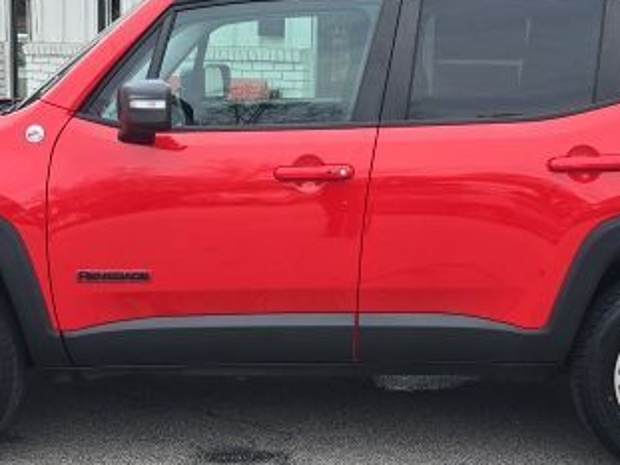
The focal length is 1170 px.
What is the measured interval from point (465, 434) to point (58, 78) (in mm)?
2025

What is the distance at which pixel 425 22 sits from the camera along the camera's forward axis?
4041mm

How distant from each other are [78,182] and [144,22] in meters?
0.62

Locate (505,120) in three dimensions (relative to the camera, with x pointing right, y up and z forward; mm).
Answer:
(663, 379, 3943)

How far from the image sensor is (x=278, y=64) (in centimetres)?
405

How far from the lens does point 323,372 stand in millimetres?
4119

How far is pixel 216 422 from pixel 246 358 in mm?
676

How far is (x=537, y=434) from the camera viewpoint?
4511 mm

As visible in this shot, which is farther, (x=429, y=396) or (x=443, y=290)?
(x=429, y=396)

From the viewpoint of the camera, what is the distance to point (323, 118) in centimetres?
398

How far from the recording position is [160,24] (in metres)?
4.09

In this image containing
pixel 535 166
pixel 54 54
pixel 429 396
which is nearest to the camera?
pixel 535 166

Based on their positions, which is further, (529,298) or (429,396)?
(429,396)

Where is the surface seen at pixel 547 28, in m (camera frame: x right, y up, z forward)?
(0.82, 0.71, 4.02)

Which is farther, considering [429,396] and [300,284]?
[429,396]

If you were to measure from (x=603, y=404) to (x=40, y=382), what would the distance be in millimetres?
2464

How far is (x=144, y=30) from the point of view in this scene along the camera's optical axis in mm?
4069

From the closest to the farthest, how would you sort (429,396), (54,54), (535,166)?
(535,166), (429,396), (54,54)

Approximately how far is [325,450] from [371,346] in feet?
1.76

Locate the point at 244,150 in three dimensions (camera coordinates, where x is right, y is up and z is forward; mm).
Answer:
(-222, 276, 3922)

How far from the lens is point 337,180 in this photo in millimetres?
3892

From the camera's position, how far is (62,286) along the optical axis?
3.98 metres

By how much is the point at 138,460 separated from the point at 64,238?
0.87m
